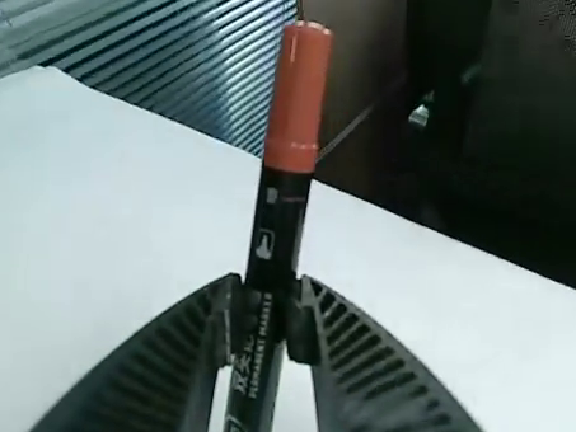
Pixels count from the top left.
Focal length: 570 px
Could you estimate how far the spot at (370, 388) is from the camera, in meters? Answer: approx. 0.100 m
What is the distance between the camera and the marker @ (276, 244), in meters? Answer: approx. 0.136 m
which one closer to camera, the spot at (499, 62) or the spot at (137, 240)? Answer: the spot at (137, 240)
